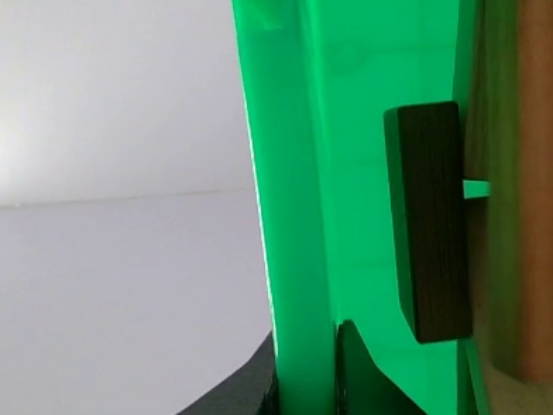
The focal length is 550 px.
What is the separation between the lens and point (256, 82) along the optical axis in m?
0.076

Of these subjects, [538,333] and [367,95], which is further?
[367,95]

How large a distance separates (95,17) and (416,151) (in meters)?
0.551

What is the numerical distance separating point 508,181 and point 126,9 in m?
0.563

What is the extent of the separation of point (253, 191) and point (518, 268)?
0.747 metres

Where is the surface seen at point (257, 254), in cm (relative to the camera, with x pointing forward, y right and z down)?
(77.4, -2.5, 6.6)

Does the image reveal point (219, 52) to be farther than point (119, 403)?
No

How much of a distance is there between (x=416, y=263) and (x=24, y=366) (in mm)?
727

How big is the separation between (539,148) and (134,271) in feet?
2.428

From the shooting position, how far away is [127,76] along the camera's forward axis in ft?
2.170

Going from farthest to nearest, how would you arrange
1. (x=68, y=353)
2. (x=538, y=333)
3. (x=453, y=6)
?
(x=68, y=353) → (x=453, y=6) → (x=538, y=333)

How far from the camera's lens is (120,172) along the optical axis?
80.5 cm

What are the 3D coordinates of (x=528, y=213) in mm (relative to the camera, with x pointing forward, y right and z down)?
(89, 43, 1)

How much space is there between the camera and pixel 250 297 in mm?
740

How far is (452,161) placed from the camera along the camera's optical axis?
0.389 ft

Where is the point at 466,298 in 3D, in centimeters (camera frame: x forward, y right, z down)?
(11.9, 4.3, 2.0)

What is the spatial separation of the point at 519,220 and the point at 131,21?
1.884 feet

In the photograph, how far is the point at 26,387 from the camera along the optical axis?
71.1 cm

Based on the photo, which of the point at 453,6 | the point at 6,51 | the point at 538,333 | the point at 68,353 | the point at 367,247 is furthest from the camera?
the point at 68,353

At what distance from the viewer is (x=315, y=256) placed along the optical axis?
0.262 feet

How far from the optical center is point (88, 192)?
842mm

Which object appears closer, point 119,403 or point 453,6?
point 453,6

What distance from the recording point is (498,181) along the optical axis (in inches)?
3.66
